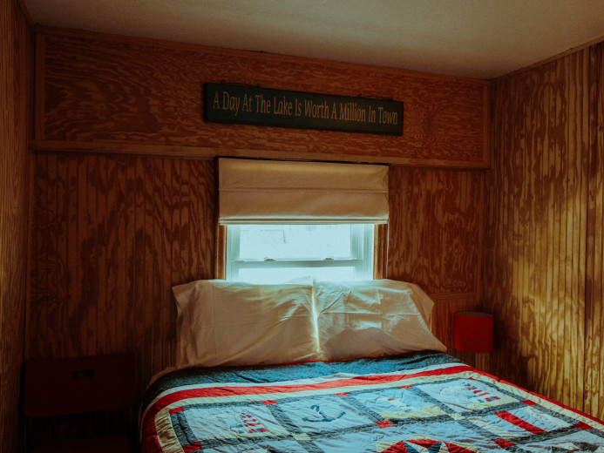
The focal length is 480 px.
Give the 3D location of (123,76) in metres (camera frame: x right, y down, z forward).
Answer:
(-1.05, -0.89, 2.89)

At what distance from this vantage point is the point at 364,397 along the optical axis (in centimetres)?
237

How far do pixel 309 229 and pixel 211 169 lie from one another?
2.55ft

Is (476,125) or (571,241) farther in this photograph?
(476,125)

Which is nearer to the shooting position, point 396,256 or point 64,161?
point 64,161

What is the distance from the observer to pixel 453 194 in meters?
3.64

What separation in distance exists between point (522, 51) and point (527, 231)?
1.20m

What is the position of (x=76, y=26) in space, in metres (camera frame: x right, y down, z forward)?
(-1.27, -1.12, 2.77)

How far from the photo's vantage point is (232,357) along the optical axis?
280 cm

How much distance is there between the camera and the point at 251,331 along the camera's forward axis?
2.89 m

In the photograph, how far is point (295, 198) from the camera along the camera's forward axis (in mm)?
3180

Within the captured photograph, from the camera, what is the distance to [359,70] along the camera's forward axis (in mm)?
3353

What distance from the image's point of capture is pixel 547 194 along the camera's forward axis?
3152 mm

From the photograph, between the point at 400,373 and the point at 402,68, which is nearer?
the point at 400,373

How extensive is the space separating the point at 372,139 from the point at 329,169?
41cm

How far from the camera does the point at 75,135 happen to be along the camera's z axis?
2812 mm

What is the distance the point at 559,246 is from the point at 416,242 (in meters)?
0.95

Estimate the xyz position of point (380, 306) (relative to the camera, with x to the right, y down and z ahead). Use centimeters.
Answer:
(52, 53, 317)

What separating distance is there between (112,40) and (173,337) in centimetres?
181

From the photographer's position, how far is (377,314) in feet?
10.3

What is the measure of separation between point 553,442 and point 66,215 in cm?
270
